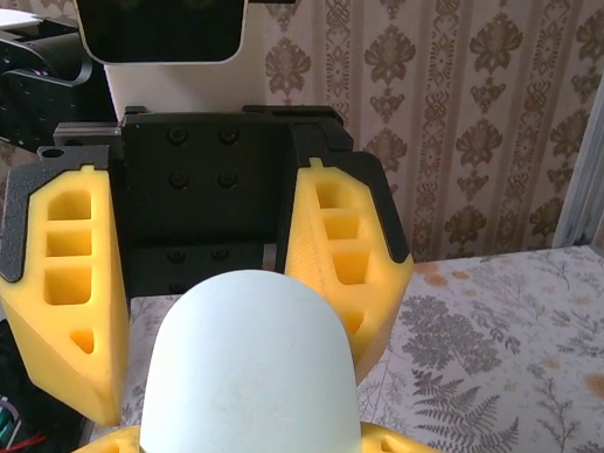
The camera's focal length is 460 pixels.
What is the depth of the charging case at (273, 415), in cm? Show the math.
Physical size ≈ 3.9 cm
Edge pixels: (143, 415), (358, 415)
Size in pixels = 358 - 143 = 215 px
Depth = focal length * physical size / size in pixels = 460 * 3.9 / 215 = 8.3 cm
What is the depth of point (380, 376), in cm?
51.6
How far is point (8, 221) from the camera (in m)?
0.11
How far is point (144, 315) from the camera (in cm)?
66.6
